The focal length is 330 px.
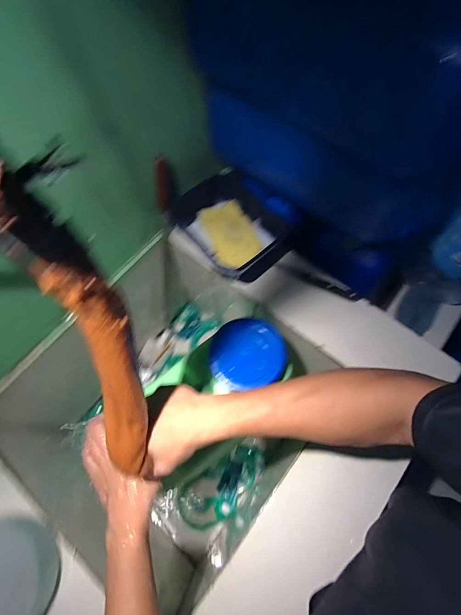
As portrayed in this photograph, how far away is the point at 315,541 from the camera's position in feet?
1.611

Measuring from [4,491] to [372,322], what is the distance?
676 millimetres

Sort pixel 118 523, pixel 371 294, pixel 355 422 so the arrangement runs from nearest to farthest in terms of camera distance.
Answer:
pixel 355 422 < pixel 118 523 < pixel 371 294

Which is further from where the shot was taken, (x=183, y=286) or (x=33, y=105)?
(x=183, y=286)

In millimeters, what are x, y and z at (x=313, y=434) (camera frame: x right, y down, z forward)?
(85, 129, 336)

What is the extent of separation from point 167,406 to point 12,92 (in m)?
0.405

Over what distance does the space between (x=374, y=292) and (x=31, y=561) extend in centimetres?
79.2

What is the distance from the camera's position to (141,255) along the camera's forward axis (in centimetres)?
67.3

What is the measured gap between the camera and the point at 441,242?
61.9cm

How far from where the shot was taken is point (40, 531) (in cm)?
46.2

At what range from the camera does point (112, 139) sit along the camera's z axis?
0.485 m

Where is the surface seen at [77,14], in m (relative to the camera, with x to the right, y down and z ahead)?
(-0.180, -0.346, 0.389)

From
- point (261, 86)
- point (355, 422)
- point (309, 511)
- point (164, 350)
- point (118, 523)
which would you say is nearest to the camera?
point (355, 422)

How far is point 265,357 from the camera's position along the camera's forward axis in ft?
1.717

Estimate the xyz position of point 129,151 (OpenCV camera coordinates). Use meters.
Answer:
(-0.158, -0.243, 0.514)

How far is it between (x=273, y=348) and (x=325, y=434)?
8.02 inches

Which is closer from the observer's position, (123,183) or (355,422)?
(355,422)

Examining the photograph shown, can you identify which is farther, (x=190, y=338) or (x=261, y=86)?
(x=190, y=338)

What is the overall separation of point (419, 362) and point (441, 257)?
21.9 centimetres

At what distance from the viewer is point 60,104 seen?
42.2cm

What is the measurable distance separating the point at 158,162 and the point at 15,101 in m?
0.221

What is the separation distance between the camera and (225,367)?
521mm

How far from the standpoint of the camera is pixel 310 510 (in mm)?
503
